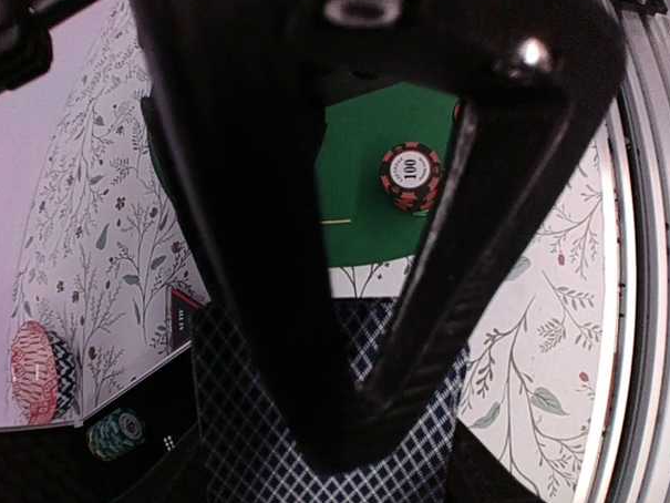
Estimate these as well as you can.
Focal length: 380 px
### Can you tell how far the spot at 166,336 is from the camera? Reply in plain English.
Seen from the camera, the spot at 166,336 lies at a depth of 32.3 cm.

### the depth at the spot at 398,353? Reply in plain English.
The depth of the spot at 398,353 is 5.2 cm.

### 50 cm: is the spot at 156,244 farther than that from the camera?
No

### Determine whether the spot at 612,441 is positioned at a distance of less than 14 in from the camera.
Yes

